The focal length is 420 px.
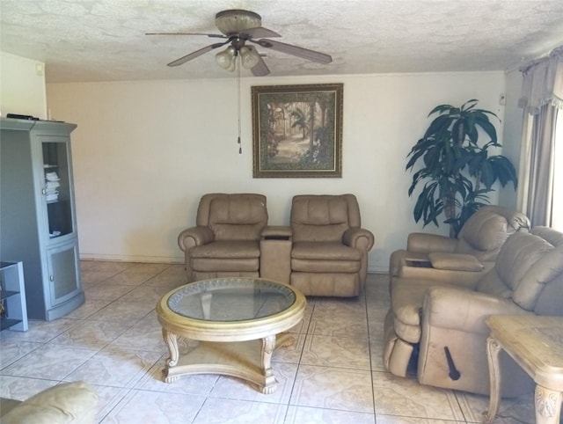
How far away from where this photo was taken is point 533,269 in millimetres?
2277

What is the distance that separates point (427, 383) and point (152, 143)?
4.15 m

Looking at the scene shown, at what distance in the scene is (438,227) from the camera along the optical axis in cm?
472

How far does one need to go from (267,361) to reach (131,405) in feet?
2.64

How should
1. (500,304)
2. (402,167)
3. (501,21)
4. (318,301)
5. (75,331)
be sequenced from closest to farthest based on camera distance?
(500,304) → (501,21) → (75,331) → (318,301) → (402,167)

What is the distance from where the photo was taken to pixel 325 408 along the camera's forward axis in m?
2.31

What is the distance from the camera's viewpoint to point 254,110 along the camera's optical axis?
4898 mm

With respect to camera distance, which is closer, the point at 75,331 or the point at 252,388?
the point at 252,388

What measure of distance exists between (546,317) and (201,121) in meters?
4.13

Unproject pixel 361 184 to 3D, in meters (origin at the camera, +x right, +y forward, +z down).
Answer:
(0.94, 4.88, -0.33)

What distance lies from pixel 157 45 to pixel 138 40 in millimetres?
191

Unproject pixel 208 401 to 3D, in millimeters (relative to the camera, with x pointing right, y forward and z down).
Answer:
(-422, 2385, 1089)

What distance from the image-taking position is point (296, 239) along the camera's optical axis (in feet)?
14.4

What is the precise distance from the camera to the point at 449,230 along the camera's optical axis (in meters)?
4.68

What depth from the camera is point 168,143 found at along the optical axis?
518 cm

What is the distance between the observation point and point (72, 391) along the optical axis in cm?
130

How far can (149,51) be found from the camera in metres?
3.57

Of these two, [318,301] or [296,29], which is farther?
[318,301]

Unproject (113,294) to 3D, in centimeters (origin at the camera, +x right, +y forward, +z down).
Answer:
(-171, 421, 83)

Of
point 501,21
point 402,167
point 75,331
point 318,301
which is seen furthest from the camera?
point 402,167

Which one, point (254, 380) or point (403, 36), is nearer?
point (254, 380)

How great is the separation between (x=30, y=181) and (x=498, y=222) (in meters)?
3.76

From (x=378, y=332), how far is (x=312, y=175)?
215 centimetres
